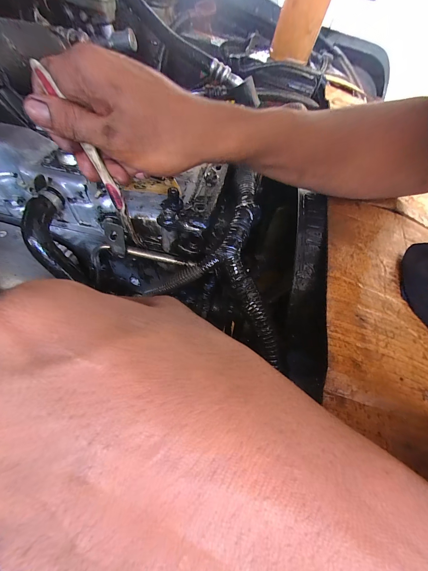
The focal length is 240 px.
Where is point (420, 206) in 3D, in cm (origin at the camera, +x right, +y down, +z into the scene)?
(28.2, -10.8, 32.5)

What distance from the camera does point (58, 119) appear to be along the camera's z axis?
171mm

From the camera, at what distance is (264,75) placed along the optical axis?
0.486 m

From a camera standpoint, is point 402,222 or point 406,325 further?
point 402,222

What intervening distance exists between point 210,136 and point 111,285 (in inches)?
9.95

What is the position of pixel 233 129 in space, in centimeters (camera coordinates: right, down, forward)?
(1.5, -11.8, 18.0)

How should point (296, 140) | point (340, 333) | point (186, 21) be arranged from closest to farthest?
1. point (340, 333)
2. point (296, 140)
3. point (186, 21)

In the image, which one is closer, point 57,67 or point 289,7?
point 57,67

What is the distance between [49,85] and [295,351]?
287 mm

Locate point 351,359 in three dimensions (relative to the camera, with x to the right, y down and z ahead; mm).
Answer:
(94, 51, 163)

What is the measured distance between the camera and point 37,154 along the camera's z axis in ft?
0.836

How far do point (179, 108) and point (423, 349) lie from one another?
25.7 cm

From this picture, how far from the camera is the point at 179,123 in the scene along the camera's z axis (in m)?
0.171

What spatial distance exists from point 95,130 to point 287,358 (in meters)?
0.243

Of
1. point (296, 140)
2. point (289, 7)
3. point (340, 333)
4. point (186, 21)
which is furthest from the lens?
point (186, 21)

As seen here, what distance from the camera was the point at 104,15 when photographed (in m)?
0.526

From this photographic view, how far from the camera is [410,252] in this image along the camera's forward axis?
0.246m

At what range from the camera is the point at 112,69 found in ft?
0.507

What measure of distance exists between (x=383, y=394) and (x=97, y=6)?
0.839 meters

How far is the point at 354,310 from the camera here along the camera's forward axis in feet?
0.628

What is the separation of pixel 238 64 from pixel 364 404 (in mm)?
605

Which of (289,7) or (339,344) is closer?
(339,344)

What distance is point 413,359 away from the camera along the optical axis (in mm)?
175
